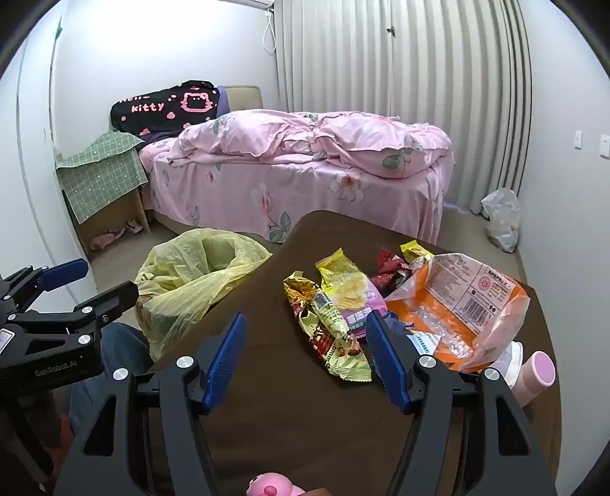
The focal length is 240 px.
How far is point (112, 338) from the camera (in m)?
0.28
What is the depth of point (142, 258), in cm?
128.3
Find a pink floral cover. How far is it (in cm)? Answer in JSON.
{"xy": [248, 171], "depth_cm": 72.6}
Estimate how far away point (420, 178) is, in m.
0.50
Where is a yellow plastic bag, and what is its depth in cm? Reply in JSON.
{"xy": [189, 272], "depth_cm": 38.6}
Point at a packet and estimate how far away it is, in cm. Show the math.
Pixel: (318, 317)
Opposite edges: (309, 340), (343, 319)
Apparent span = √((343 − 309)² + (340 − 319)²) = 40 px
Real span ≈ 4.3 cm
Depth = focal length × real span / apparent span = 240 × 4.3 / 40 = 25.8 cm
